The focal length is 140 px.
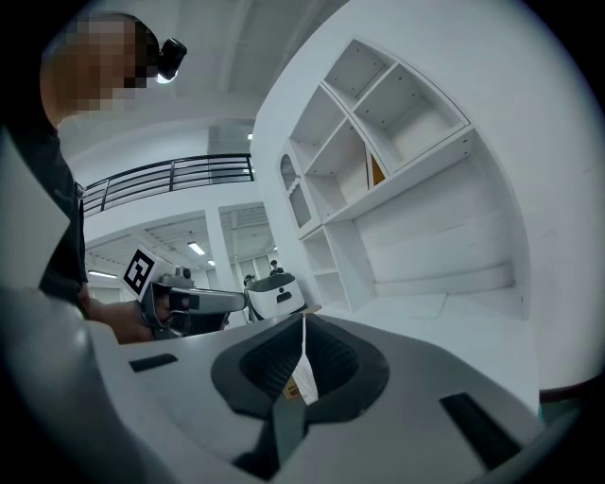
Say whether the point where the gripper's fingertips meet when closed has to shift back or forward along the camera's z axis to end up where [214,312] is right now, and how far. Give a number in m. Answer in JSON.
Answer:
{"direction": "forward", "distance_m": 0.057}

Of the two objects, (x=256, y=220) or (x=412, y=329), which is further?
(x=256, y=220)

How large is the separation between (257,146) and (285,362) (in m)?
2.94

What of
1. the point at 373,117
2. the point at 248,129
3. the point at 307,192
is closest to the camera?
the point at 373,117

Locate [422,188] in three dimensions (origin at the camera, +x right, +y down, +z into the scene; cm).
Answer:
(51.8, -23.4, 49.5)

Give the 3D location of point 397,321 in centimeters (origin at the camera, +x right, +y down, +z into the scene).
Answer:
(37.4, 31.7, 46.2)

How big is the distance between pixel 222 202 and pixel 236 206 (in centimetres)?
25.5

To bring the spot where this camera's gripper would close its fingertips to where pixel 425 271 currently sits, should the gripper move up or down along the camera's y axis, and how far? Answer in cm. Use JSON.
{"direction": "down", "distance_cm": 8.7}

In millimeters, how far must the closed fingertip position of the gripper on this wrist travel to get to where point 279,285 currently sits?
1383

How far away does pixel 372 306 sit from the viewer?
0.68 meters

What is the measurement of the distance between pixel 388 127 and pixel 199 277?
6.27 metres

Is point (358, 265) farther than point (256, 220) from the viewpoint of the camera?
No

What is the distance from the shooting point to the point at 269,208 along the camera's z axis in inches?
87.85

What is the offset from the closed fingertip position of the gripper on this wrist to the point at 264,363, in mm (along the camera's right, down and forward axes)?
(-14, 12, -45)

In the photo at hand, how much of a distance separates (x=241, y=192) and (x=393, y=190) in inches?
97.53

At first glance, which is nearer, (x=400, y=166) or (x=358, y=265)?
(x=400, y=166)

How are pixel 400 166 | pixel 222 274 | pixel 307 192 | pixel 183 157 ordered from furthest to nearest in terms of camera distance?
pixel 183 157 > pixel 222 274 > pixel 307 192 > pixel 400 166

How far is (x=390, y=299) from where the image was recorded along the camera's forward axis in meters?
0.67

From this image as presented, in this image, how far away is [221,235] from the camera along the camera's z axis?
203.7 centimetres

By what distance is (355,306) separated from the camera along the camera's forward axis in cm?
70.5

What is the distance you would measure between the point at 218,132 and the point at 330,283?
461.2 centimetres

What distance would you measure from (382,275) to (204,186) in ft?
9.24

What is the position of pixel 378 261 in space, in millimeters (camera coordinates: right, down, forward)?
(441, 113, 775)

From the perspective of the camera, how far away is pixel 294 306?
1420 millimetres

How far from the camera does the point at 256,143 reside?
89.26 inches

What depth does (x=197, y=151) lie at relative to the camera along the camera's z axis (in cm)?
257.6

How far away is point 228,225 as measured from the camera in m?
3.14
